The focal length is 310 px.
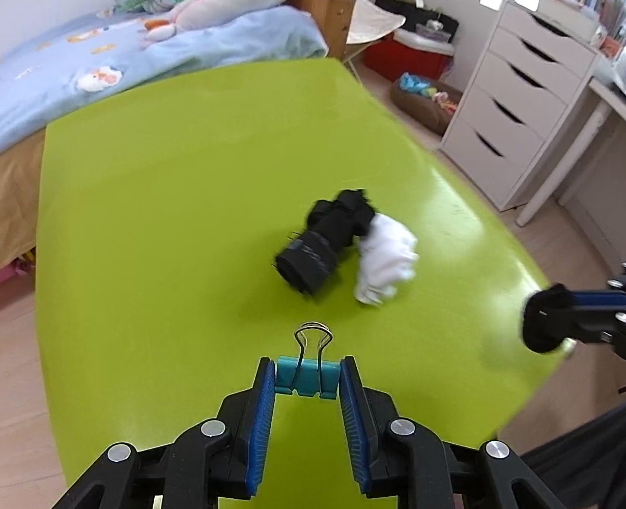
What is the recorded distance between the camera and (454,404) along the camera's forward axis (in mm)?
181

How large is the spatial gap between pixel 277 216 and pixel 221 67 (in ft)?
1.153

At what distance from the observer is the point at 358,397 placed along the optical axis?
8.7 centimetres

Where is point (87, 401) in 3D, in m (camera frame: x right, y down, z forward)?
(-0.146, 0.090, 0.146)

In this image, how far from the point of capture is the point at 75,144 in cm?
29.5

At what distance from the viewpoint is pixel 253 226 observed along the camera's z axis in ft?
0.807

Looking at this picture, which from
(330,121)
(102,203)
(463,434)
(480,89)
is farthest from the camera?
(480,89)

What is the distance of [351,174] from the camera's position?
304mm

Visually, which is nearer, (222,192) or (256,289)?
(256,289)

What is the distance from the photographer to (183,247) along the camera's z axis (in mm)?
226

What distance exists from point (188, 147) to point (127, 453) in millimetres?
304

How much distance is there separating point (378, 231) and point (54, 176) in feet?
1.161

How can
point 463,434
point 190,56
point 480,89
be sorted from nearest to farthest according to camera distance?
point 463,434, point 190,56, point 480,89

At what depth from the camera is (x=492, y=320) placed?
0.743 ft

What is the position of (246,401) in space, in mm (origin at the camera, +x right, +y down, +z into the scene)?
(-21, 46, 89)

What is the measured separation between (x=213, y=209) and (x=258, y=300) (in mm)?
94

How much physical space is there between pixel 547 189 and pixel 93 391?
115.0 centimetres

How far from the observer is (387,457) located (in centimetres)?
6.6

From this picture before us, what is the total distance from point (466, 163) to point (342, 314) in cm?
105.6

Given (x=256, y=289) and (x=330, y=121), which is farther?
(x=330, y=121)

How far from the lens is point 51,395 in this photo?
145 mm

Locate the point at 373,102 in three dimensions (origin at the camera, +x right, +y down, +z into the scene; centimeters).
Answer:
(9.1, -23.3, 43.0)

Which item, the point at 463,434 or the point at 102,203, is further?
the point at 102,203
